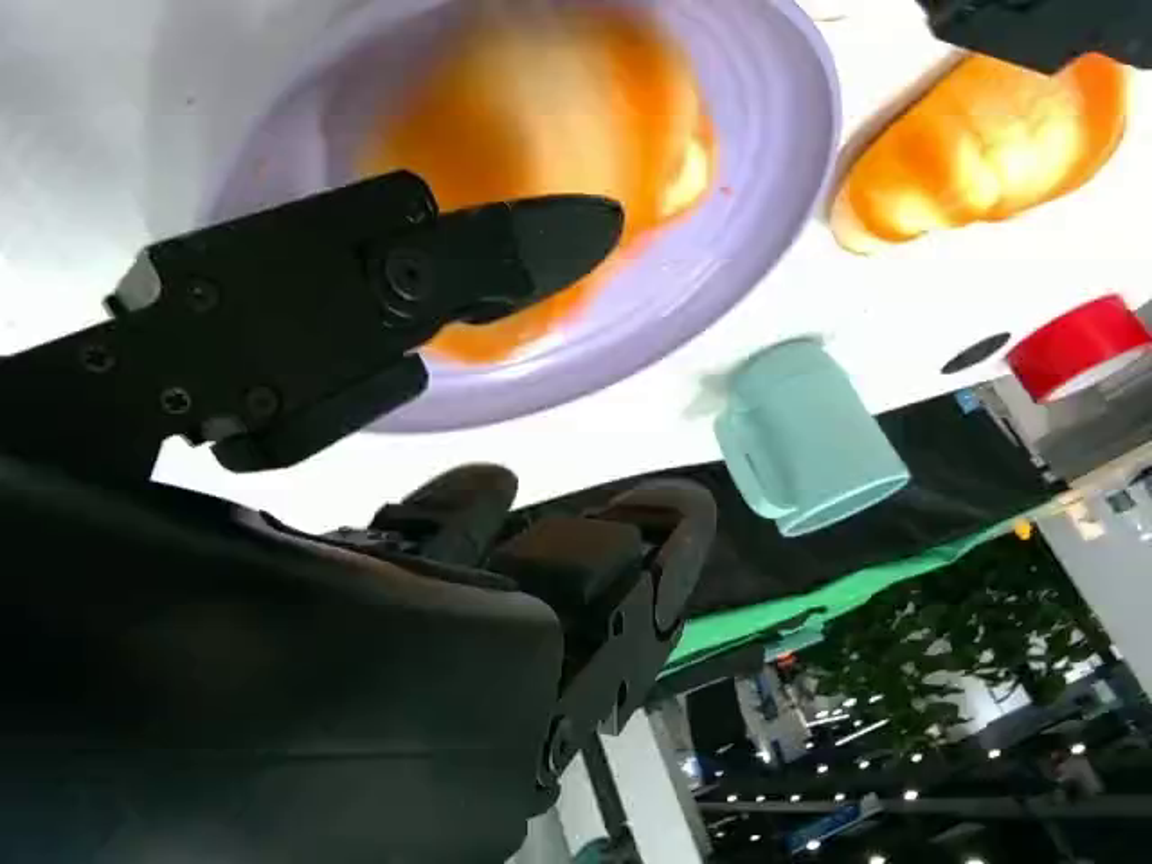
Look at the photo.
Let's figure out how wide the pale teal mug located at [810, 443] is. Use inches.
3.4 inches

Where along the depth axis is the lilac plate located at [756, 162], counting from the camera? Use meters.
0.236 meters

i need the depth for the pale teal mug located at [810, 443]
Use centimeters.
38.2 centimeters

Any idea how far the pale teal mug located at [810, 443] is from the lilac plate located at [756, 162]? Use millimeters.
186 millimeters

